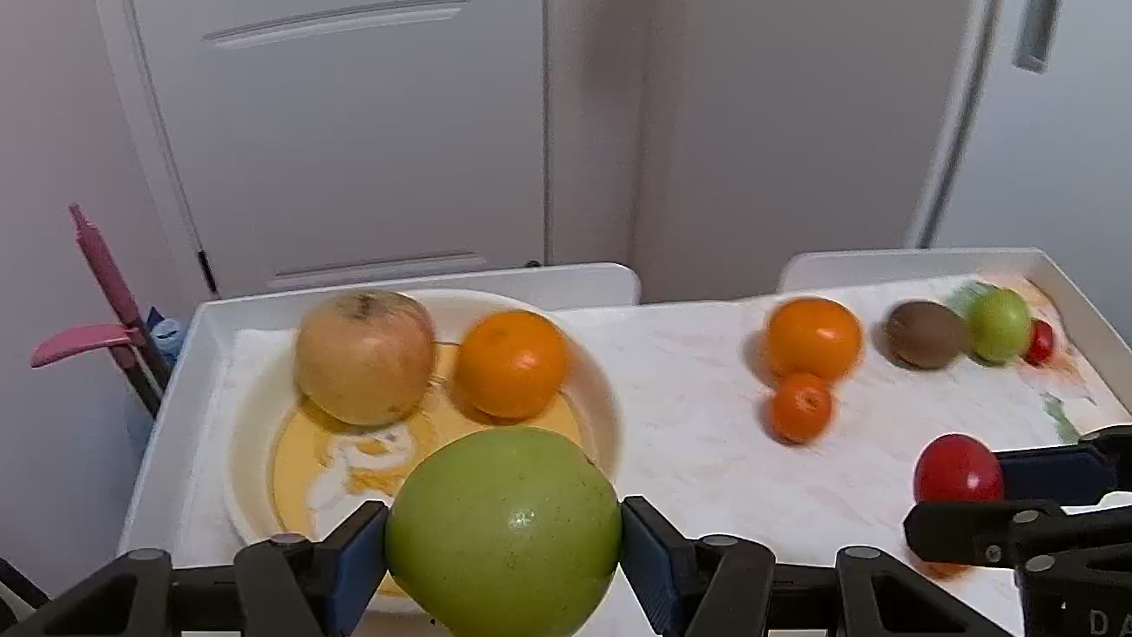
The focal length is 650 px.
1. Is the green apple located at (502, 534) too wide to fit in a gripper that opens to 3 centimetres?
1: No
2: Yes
2: Yes
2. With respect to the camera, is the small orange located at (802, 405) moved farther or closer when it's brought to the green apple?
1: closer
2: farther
1: closer
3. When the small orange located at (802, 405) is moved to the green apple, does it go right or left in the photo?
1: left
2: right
1: left
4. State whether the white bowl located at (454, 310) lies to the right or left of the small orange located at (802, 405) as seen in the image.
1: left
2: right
1: left
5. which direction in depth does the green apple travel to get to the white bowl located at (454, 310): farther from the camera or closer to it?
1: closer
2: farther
2: farther
